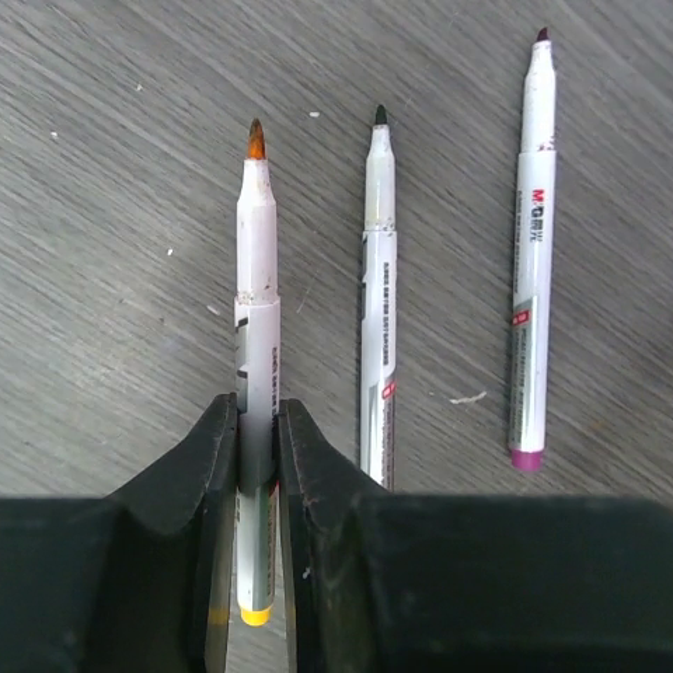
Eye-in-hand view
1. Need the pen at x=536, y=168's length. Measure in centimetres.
About 13.2 centimeters.
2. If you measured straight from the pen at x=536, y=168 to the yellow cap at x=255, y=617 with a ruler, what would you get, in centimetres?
About 15.1 centimeters.
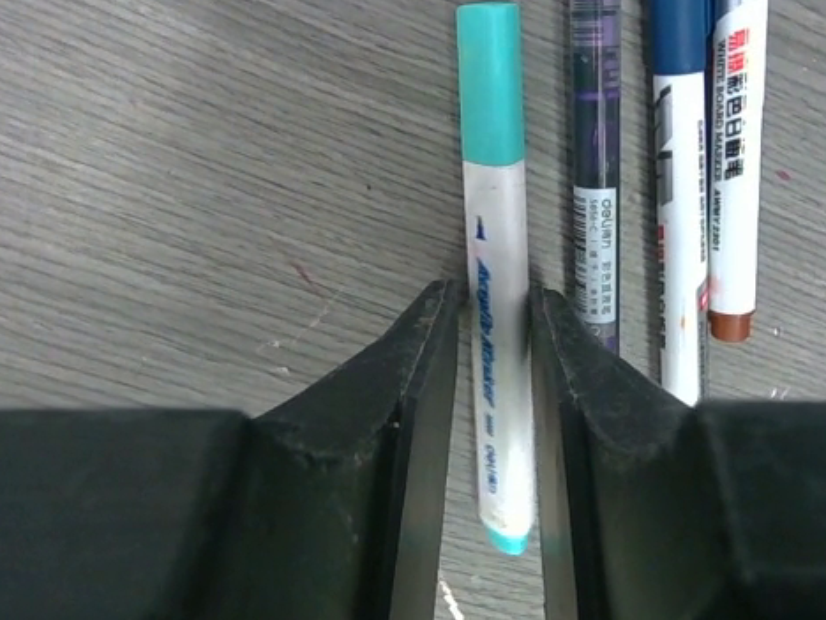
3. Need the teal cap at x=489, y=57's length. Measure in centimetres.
About 3.0 centimeters.
